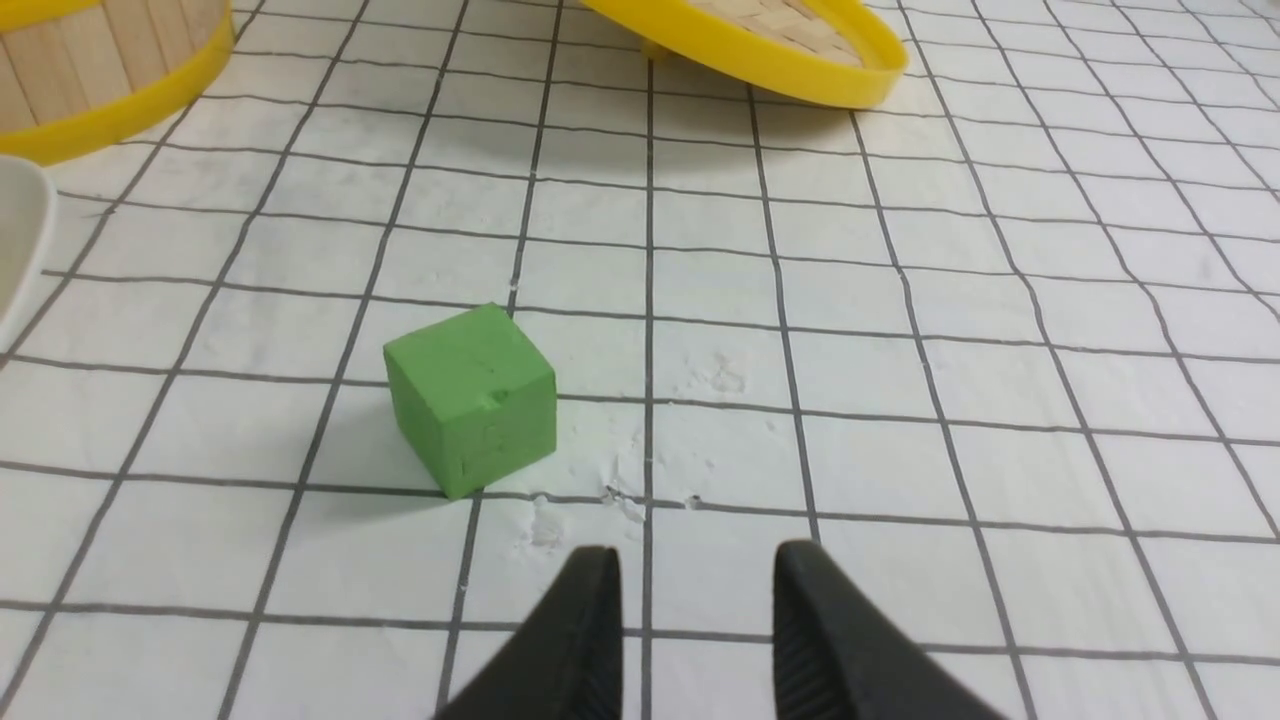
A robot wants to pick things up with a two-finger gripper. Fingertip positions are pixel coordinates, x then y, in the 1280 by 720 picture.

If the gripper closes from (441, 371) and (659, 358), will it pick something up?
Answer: No

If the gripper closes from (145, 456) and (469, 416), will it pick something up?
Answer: No

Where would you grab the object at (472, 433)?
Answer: [[354, 417], [590, 406]]

